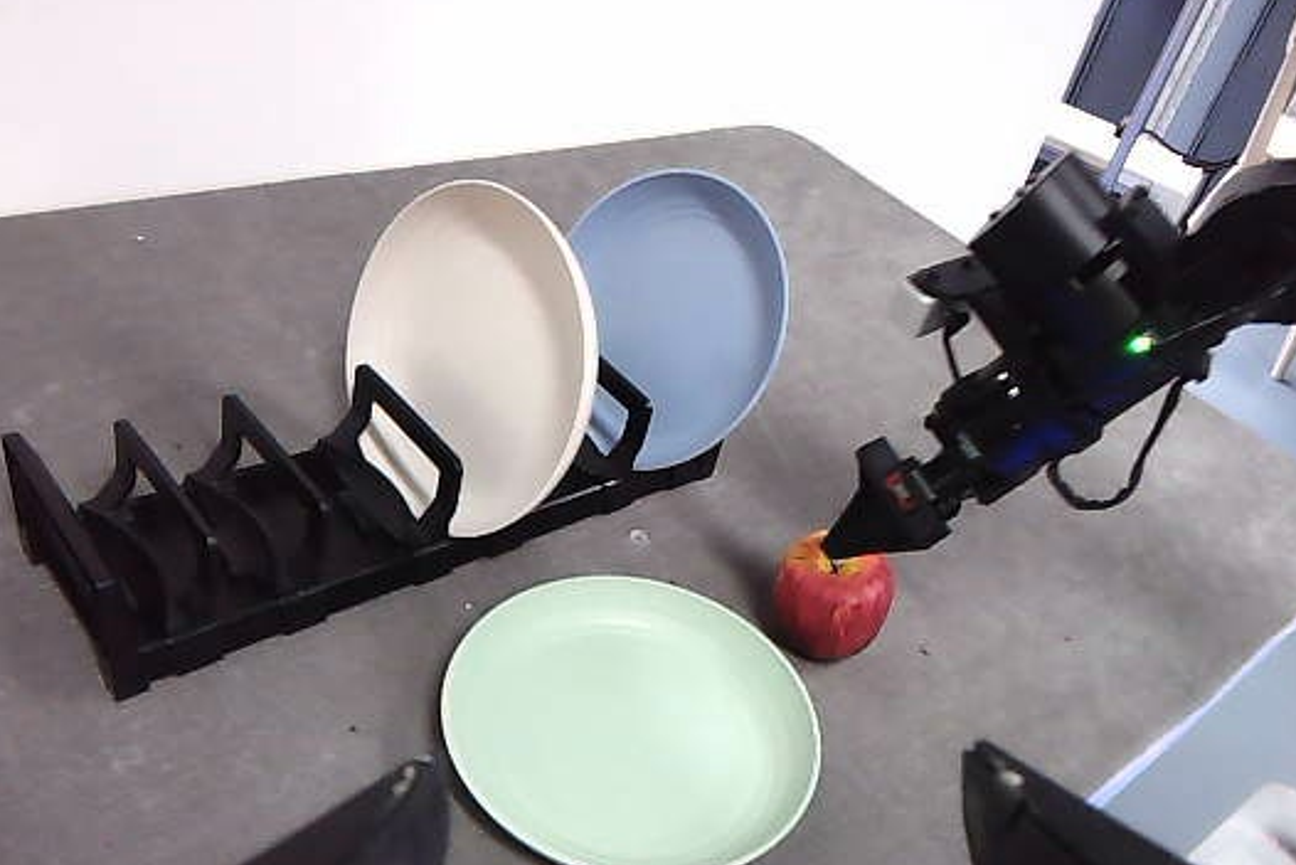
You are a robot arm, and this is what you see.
Held at the same distance in front of a wrist camera, which would block more of the view, the green plate @ (627, 723) or the apple? -> The green plate.
For the sentence 'the green plate @ (627, 723) is ___ than the apple', which word would give a correct statement, smaller or bigger? -> Bigger.
